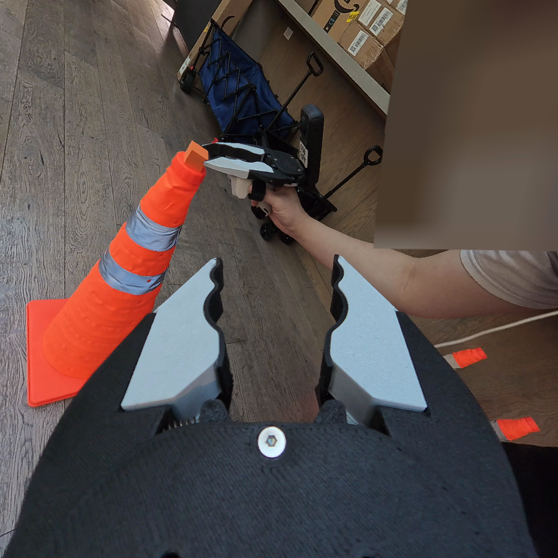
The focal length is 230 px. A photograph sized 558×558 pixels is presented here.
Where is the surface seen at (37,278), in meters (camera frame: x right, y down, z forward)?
(-0.756, -0.001, 0.734)

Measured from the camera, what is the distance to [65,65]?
135.1cm

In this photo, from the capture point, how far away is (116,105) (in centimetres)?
145.9

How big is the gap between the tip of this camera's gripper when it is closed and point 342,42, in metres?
1.927

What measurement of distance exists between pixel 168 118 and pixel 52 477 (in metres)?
2.284

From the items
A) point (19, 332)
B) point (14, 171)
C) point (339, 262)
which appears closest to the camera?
point (339, 262)

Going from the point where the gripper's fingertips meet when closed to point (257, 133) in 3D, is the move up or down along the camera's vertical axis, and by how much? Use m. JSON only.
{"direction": "up", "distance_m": 1.035}

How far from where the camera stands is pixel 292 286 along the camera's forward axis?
5.316ft

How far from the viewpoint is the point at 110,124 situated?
1.335 metres

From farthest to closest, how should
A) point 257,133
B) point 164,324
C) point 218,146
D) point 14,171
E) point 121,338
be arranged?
point 257,133 → point 14,171 → point 121,338 → point 218,146 → point 164,324

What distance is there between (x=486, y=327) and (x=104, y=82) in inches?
103.23

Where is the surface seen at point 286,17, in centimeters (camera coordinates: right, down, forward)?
(7.2, -236.6, 211.6)

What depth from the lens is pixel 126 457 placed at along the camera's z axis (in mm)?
48

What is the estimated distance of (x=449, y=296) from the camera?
1.146 feet

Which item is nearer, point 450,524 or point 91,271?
point 450,524

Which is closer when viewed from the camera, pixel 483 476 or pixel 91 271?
pixel 483 476

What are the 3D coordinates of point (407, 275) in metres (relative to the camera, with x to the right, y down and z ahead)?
(0.219, -0.007, 0.398)

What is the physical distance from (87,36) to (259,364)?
8.384ft

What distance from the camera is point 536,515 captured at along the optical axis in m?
0.198

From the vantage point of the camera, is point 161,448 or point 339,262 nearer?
point 161,448

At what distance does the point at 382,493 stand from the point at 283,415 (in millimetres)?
1133

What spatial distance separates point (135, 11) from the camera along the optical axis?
102.17 inches

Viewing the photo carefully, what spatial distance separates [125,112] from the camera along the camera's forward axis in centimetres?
147.9

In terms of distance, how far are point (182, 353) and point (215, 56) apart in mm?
2637

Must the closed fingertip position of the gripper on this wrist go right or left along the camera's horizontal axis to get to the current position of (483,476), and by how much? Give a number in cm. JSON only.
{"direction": "right", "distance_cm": 4.3}

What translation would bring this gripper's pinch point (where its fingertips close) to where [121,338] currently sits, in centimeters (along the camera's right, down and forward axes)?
(-38.5, 16.0, 42.2)

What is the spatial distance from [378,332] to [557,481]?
11.68 inches
